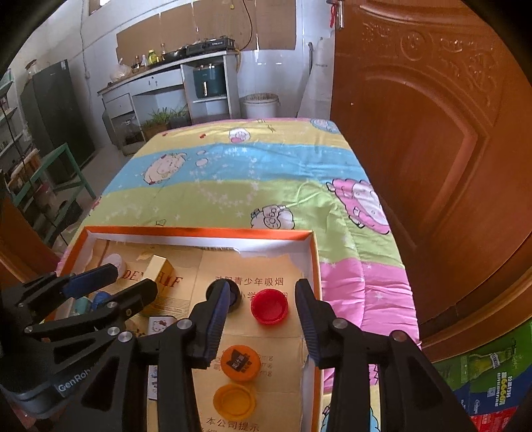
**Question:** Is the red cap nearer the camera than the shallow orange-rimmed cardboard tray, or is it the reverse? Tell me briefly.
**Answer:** The red cap is closest.

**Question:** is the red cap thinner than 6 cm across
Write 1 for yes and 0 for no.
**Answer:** 1

